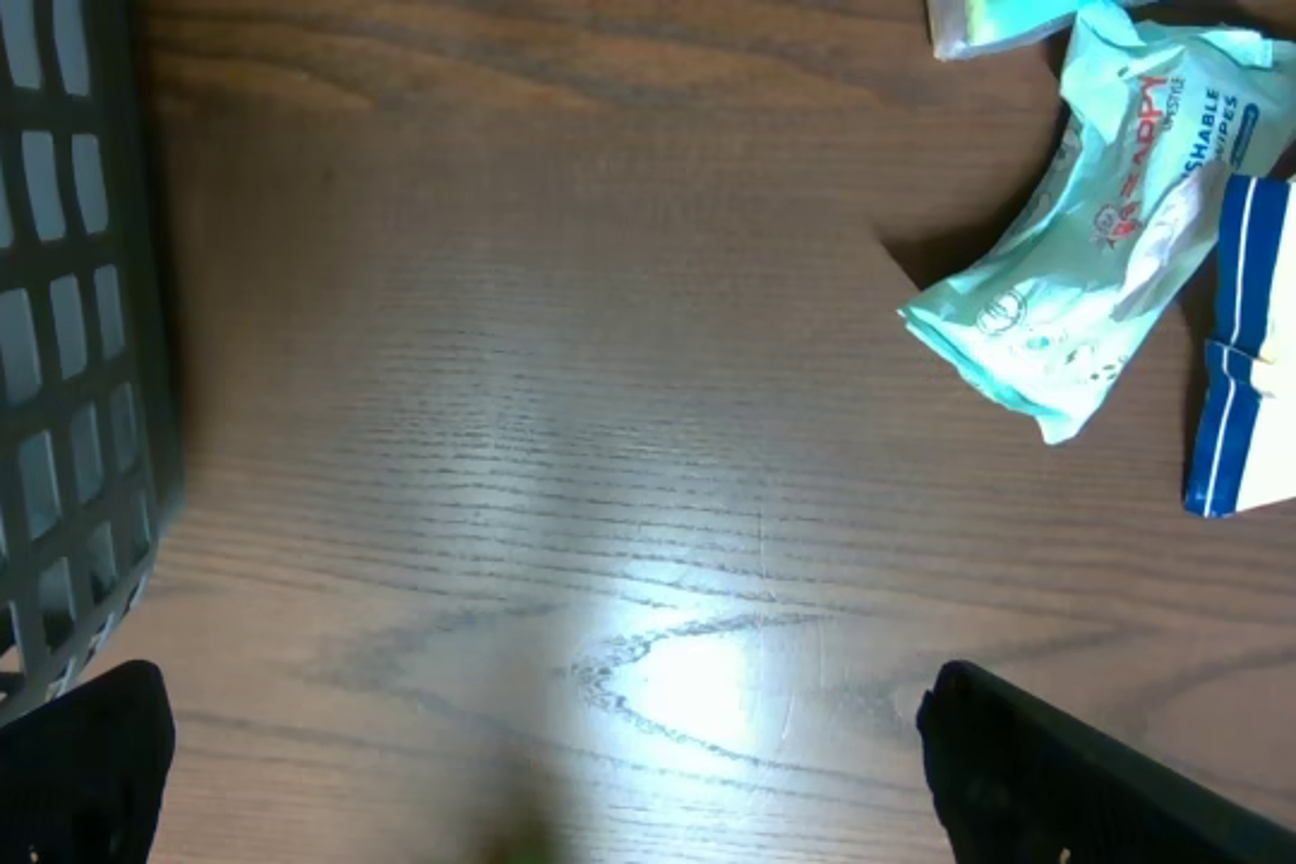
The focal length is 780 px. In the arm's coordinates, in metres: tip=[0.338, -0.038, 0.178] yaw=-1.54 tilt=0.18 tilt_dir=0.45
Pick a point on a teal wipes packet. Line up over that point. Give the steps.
Teal wipes packet: pixel (1182, 94)
Spot straight below the gripper: (576, 374)
Error right in the image ≈ 0.154 m
Error up in the image ≈ 0.087 m
Image right, in the arm's axes = (cos(yaw), sin(yaw)) = (cos(-1.54), sin(-1.54)) = (0.031, -1.000)
Image up, in the arm's axes = (-sin(yaw), cos(yaw)) = (1.000, 0.031)
Move = error right · image right + error up · image up = 0.154 · (0.031, -1.000) + 0.087 · (1.000, 0.031) = (0.092, -0.151) m
Target = tip + move = (0.338, -0.038) + (0.092, -0.151) = (0.430, -0.189) m
Length of the move = √(0.092² + (-0.151)²) = 0.177 m
Lined up already (within 0.02 m)? 0.177 ≥ 0.02, so no
